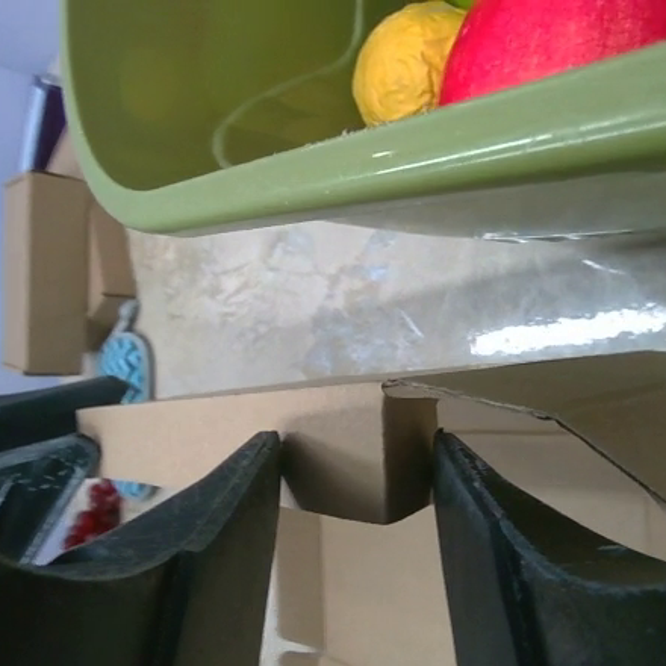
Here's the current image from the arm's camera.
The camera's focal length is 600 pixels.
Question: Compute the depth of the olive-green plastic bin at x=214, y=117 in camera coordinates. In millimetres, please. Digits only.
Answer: 191

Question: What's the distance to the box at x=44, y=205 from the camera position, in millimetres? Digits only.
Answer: 523

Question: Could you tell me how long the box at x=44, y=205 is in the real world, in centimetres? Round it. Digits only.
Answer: 18

